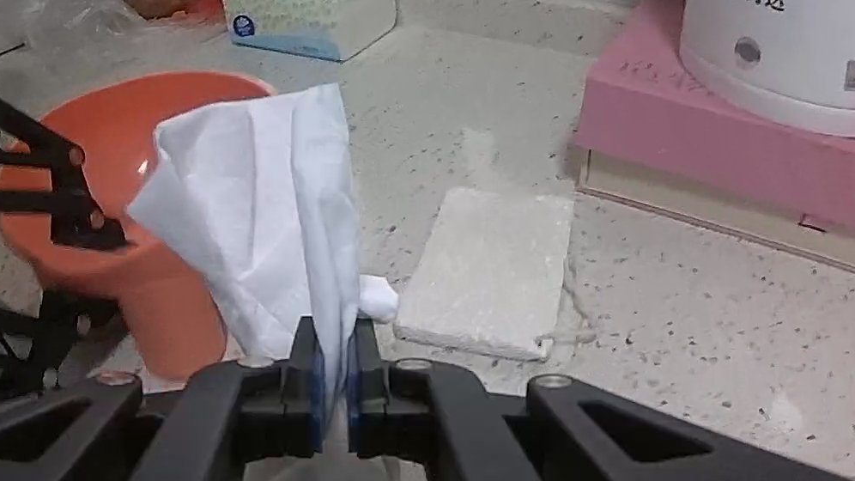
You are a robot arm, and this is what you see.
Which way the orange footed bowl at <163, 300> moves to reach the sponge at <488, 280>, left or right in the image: right.
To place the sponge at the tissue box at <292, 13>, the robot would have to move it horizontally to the left in the image.
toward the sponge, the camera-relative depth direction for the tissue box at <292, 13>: closer
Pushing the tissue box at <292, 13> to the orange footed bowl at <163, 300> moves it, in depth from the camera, closer
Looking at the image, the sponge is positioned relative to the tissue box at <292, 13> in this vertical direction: down.
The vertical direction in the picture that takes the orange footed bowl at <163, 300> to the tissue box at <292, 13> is up.
